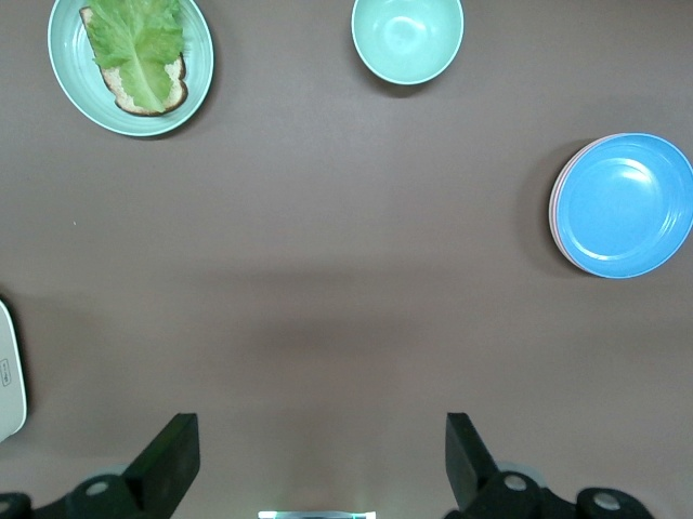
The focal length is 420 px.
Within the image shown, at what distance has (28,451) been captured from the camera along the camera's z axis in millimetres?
647

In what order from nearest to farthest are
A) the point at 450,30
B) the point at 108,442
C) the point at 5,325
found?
the point at 450,30, the point at 5,325, the point at 108,442

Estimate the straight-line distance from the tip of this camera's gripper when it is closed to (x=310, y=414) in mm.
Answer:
517

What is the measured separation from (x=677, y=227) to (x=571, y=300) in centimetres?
17.3

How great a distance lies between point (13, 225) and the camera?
577 mm

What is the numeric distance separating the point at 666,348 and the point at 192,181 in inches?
29.71

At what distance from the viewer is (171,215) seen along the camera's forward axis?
1.908 feet

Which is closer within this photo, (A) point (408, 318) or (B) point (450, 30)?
(B) point (450, 30)

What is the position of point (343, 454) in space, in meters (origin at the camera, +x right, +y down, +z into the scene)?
(-0.010, 0.304, 0.666)

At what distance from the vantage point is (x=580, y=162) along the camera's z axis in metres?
0.57

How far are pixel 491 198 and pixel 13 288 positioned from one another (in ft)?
2.27

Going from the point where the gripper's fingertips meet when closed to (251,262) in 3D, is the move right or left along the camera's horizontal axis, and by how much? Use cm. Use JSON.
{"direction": "left", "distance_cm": 12.9}

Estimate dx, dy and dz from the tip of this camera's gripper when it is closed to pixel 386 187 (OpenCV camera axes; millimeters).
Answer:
(60, -168, 419)

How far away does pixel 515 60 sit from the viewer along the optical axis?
0.56 m

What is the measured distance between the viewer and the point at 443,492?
68.6 centimetres

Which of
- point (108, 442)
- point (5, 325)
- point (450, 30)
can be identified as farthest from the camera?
point (108, 442)

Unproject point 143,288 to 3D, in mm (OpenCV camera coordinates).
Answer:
(-297, 35, 601)

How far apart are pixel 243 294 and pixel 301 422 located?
22.2 centimetres

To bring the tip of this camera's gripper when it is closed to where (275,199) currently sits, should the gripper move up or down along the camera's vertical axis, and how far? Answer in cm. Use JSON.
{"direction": "up", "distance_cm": 15.2}

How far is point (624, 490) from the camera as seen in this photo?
27.40 inches

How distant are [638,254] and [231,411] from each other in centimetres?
64.7

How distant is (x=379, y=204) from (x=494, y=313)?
237 mm

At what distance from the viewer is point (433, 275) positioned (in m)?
0.61

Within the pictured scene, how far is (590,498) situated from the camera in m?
0.10

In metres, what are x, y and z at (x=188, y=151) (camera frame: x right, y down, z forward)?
(-0.218, -0.152, 0.566)

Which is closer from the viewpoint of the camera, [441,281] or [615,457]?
[441,281]
